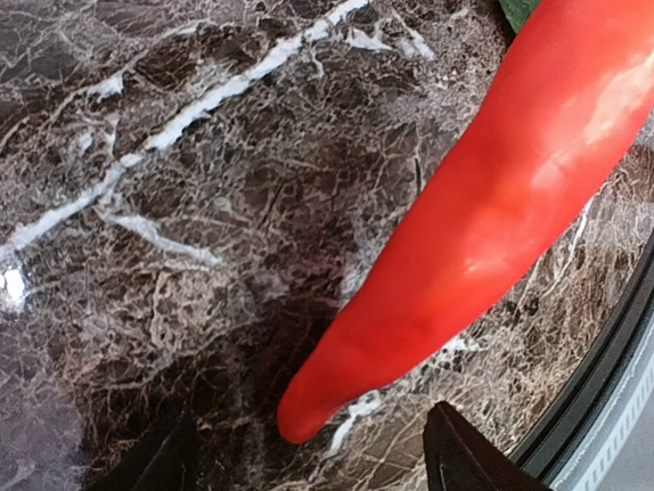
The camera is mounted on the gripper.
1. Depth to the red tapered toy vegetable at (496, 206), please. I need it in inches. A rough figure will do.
Approx. 3 inches.
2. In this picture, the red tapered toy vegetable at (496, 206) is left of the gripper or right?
Right.
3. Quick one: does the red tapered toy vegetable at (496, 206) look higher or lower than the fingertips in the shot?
Higher.
